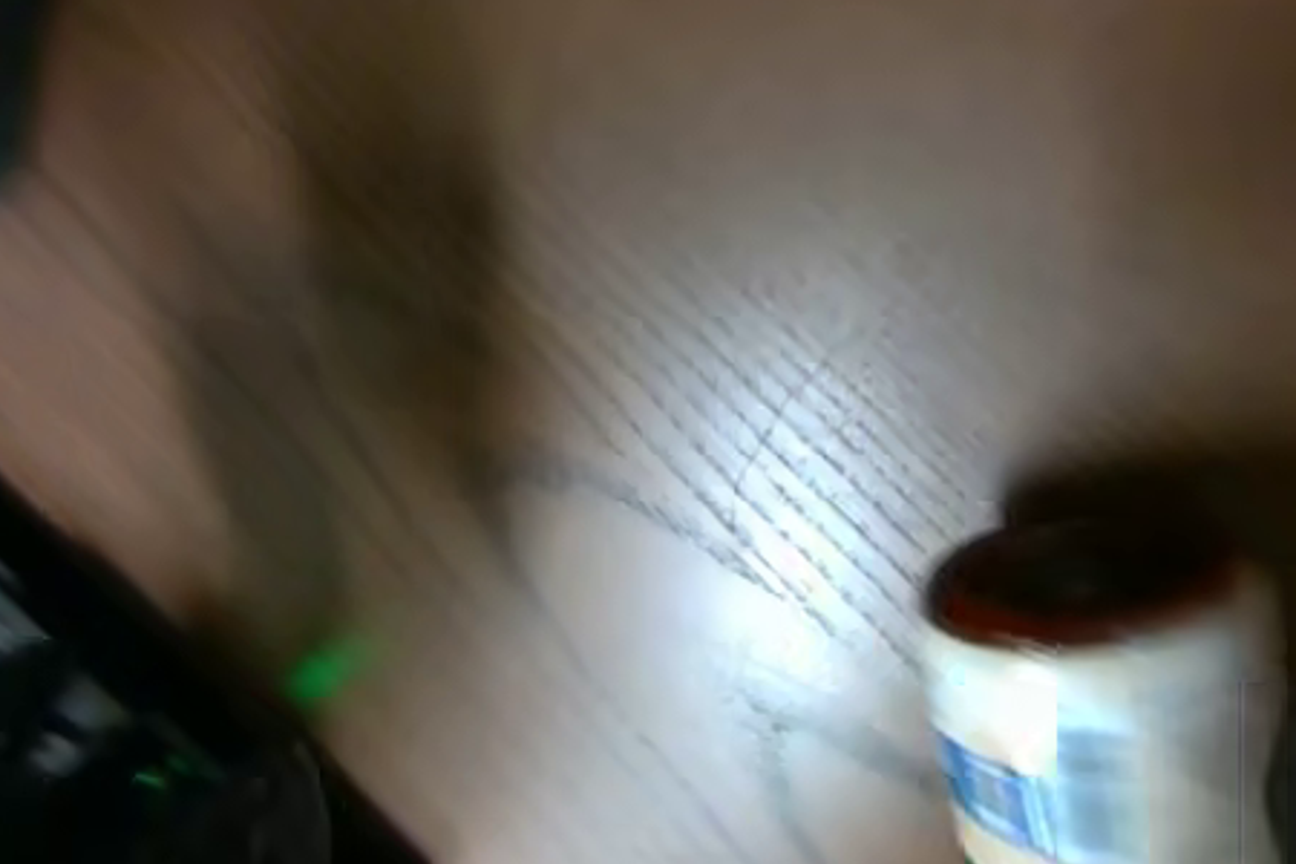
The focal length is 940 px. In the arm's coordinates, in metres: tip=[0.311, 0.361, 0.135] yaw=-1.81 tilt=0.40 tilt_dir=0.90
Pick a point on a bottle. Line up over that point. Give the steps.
Bottle: pixel (1098, 756)
Spot straight below the gripper: (986, 467)
Error right in the image ≈ 0.031 m
Error up in the image ≈ -0.030 m
Image right, in the arm's axes = (cos(yaw), sin(yaw)) = (cos(-1.81), sin(-1.81)) = (-0.237, -0.972)
Image up, in the arm's axes = (-sin(yaw), cos(yaw)) = (0.972, -0.237)
Move = error right × image right + error up × image up = 0.031 × (-0.237, -0.972) + (-0.030) × (0.972, -0.237) = (-0.037, -0.023) m
New position = tip + move = (0.311, 0.361) + (-0.037, -0.023) = (0.274, 0.338) m
Distance to move = √((-0.037)² + (-0.023)²) = 0.044 m
Lined up before the move (within 0.02 m)? 0.044 ≥ 0.02, so no
